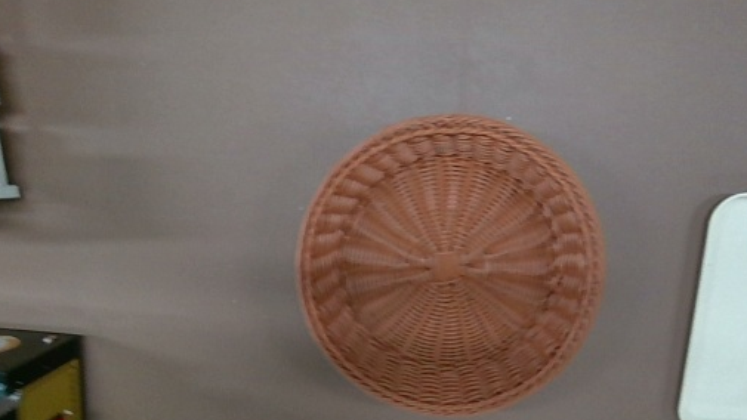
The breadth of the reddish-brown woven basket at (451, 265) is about 290 mm.
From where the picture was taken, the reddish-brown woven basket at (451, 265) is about 594 mm away.
